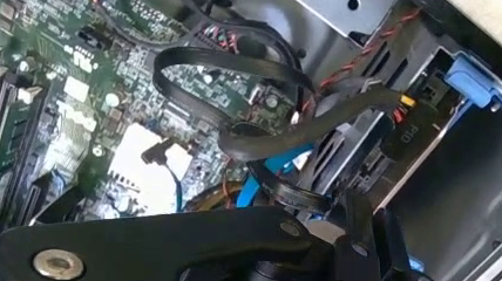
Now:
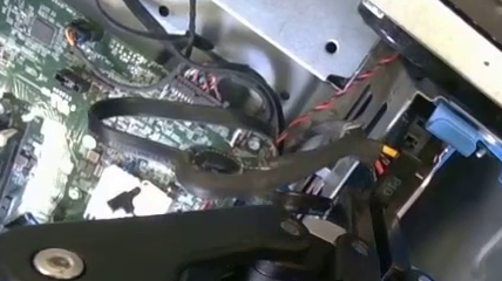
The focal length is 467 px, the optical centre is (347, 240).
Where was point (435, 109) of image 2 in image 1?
[454, 63]
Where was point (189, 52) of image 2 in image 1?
[209, 9]
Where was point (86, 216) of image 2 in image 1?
[110, 173]
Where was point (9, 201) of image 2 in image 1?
[36, 159]
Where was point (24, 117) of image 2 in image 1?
[47, 75]
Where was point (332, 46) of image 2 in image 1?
[354, 2]
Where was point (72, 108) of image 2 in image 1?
[94, 66]
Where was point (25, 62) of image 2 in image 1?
[48, 20]
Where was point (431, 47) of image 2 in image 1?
[454, 2]
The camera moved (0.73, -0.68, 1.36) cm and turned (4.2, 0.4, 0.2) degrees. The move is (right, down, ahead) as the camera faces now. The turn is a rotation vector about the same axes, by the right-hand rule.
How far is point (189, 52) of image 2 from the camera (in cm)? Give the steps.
Same point in image 1: (209, 9)
Lens distortion: small
With the camera's turn undone = (209, 9) rotated by (-4.2, -0.4, -0.2) degrees = (209, 50)
Shift in x = 209 − 189 = 20 px
Pixels from centre = 209 − 347 = -138 px
Depth = (focal length × move right − pixels from centre × move ahead) / shift = (467 × 0.73 − (-138) × 1.36) / 20 = (340.91 − (-187.68)) / 20 = 528.59 / 20 = 26.4 cm
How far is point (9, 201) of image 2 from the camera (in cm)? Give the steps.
Same point in image 1: (36, 159)
Lens distortion: too large to triangulate
Depth ≈ 31.2 cm
